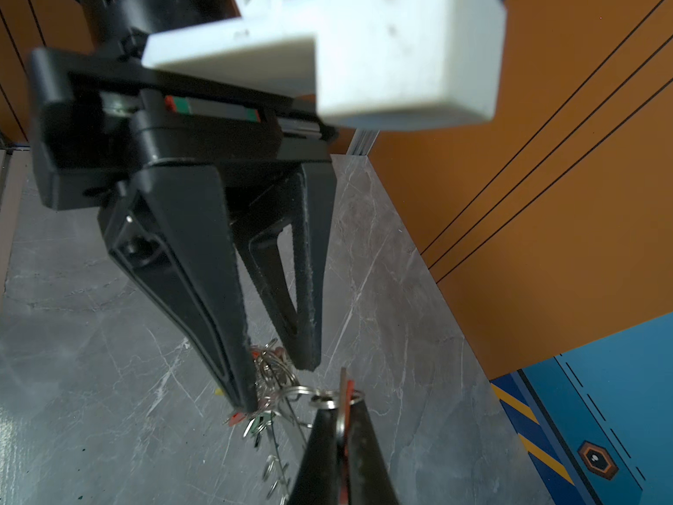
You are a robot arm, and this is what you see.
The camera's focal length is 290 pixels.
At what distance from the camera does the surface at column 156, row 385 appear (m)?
0.39 m.
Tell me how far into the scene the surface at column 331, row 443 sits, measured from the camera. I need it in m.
0.07 m.
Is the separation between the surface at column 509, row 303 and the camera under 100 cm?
Yes.
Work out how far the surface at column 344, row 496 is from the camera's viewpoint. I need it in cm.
7 cm.
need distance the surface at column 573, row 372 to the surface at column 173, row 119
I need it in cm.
59 cm.
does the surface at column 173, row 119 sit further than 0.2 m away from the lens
No.
